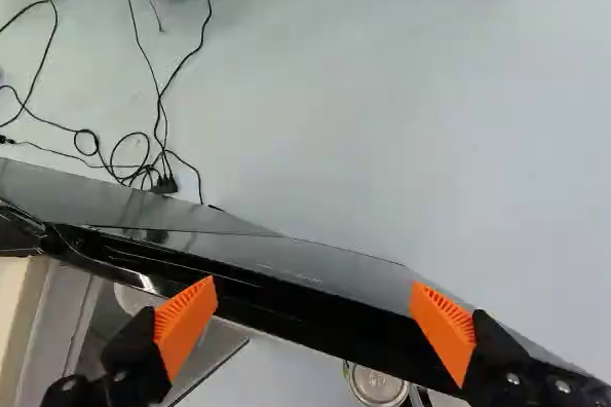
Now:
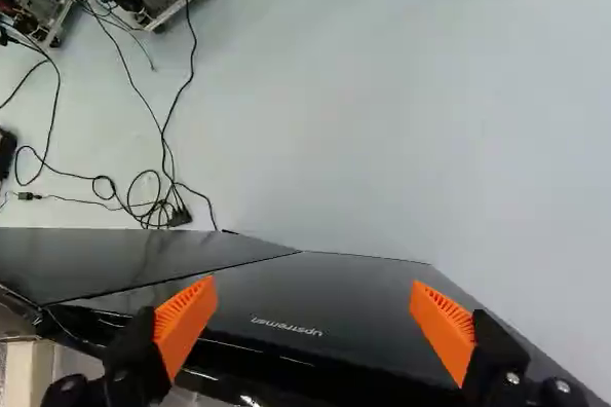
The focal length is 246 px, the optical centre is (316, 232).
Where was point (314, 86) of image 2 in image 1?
[323, 80]
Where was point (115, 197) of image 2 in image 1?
[97, 155]
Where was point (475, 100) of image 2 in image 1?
[469, 122]
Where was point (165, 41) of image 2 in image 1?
[179, 5]
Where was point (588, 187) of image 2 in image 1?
[554, 217]
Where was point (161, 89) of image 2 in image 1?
[166, 53]
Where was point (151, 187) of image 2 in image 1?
[138, 150]
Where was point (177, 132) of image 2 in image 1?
[176, 98]
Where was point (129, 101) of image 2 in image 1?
[130, 58]
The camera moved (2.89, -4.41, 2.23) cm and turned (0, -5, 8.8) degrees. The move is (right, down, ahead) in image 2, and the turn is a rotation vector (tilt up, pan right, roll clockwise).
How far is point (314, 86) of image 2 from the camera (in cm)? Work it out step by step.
Match in image 1: (323, 80)
Lens distortion: small
With the camera's turn undone = (323, 80) rotated by (0, 5, -8.8) degrees = (321, 79)
Shift in x = 321 − 314 = 7 px, too small to triangulate
Depth by eye ≈ 100.2 cm
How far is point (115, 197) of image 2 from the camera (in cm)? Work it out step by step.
Match in image 1: (97, 155)
Lens distortion: small
With the camera's turn undone = (97, 155) rotated by (0, 5, -8.8) degrees = (124, 191)
Shift in x = 124 − 115 = 9 px, too small to triangulate
Depth by eye ≈ 135.8 cm
